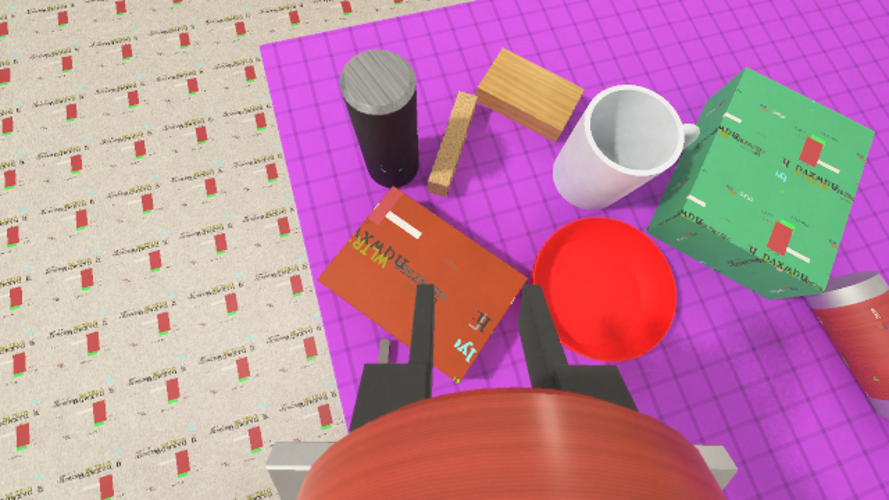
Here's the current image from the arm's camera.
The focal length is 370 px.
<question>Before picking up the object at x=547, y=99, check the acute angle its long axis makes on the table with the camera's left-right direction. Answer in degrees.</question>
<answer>29</answer>
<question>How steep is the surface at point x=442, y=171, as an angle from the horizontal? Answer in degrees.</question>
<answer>0</answer>
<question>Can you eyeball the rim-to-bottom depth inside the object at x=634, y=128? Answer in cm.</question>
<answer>9</answer>
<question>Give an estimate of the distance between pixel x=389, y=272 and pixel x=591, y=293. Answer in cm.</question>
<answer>20</answer>
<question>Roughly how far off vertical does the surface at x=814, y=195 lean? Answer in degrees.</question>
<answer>90</answer>
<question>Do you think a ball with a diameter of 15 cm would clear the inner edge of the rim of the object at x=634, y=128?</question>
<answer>No.</answer>
